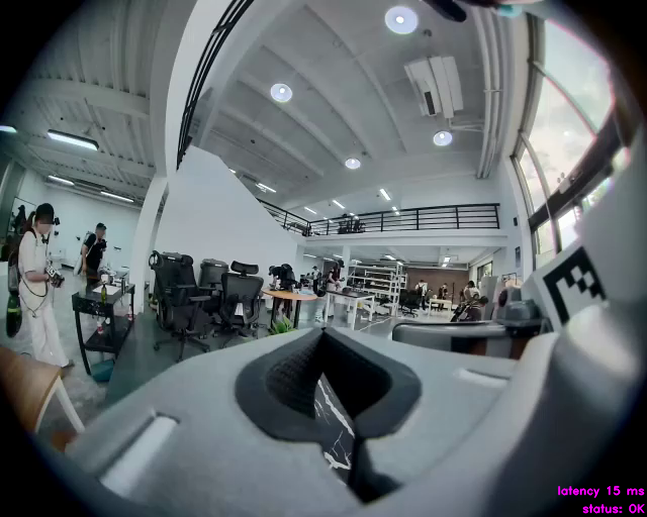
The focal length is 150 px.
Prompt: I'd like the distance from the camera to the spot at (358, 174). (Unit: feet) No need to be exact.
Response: Depth: 20 ft.

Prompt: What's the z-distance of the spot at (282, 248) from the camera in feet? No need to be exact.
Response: Around 16 ft.

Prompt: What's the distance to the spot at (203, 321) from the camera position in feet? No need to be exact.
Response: Roughly 5 ft.

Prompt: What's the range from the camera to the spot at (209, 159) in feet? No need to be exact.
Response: I'd estimate 9 ft.

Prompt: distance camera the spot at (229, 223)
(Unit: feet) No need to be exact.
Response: Depth: 11 ft.

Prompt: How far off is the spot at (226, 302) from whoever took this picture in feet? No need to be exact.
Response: I'd say 6 ft.

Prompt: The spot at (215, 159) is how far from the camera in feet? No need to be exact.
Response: Maybe 10 ft.

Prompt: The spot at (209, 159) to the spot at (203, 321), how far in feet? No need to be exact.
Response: Looks like 12 ft.

